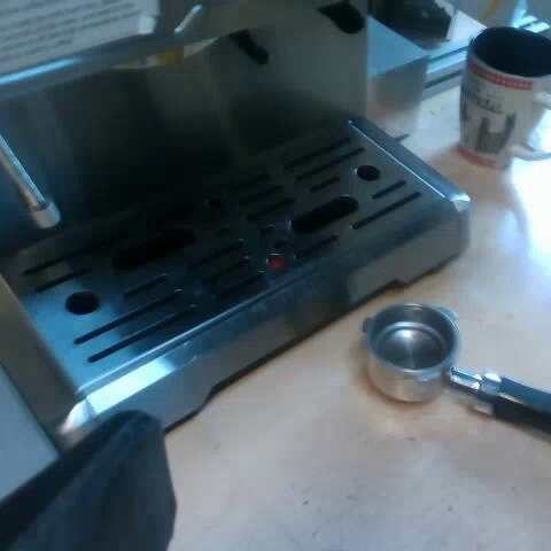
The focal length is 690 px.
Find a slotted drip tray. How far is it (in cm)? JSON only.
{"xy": [115, 292], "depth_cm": 40.8}
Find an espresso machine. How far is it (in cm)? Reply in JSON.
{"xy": [196, 200], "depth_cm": 46.9}
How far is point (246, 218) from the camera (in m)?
0.46
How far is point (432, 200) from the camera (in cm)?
49.3
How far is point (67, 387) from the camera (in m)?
0.36
